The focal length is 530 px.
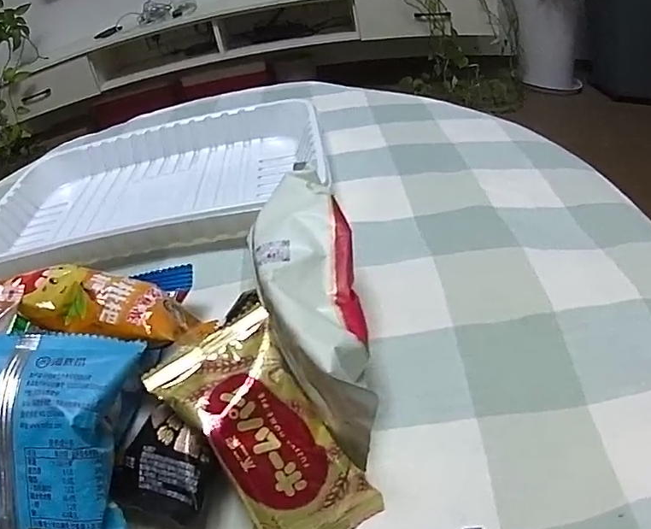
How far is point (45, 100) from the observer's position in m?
1.785

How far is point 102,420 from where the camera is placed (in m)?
0.168

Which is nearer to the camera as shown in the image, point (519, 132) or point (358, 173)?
point (358, 173)

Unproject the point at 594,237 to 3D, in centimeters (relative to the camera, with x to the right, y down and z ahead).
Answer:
(16.4, -2.5, 29.3)

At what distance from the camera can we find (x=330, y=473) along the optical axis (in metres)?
0.168

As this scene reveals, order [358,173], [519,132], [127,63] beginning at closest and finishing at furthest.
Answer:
1. [358,173]
2. [519,132]
3. [127,63]

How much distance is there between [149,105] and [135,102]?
58 mm

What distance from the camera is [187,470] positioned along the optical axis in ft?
0.554

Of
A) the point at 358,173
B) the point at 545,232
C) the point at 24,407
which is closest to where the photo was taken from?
the point at 24,407

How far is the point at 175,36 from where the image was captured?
1949mm

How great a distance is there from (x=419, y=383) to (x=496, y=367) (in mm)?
37

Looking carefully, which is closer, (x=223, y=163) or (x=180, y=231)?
(x=180, y=231)

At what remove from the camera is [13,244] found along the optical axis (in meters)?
0.384

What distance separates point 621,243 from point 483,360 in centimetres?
14.1

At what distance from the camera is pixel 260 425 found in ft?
0.554

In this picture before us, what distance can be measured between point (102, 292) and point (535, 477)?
18.8cm

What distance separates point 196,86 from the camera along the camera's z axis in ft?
6.458

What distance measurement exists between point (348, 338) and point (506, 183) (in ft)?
0.737

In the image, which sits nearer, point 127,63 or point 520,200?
point 520,200

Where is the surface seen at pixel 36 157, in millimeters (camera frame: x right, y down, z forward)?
(-1117, -485, 1847)

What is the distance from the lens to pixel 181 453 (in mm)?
173

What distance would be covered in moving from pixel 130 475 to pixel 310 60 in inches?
78.92

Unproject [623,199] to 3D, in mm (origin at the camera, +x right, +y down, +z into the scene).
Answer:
(211, -58, 330)
